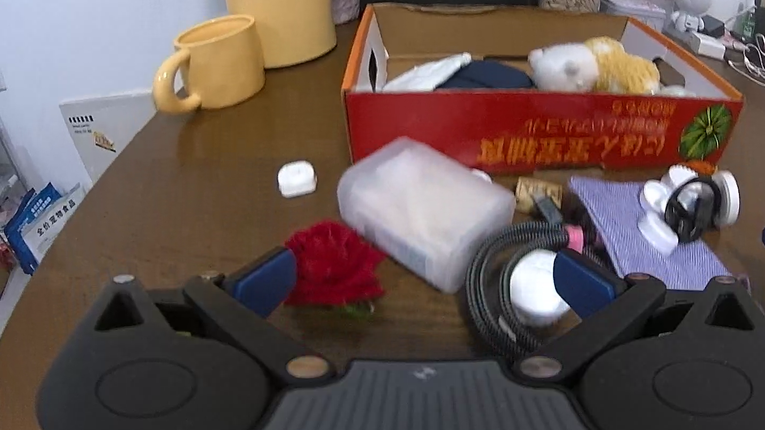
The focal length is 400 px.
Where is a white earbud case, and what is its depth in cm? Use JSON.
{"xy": [297, 179], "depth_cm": 26.6}
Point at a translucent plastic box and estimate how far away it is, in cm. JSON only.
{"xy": [425, 216], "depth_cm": 20.0}
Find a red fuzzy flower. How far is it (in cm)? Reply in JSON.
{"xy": [335, 264], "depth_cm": 18.4}
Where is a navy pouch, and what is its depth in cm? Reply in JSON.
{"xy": [484, 77], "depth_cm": 35.1}
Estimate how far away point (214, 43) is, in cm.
33.5
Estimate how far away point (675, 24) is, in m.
0.630
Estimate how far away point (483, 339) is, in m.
0.182
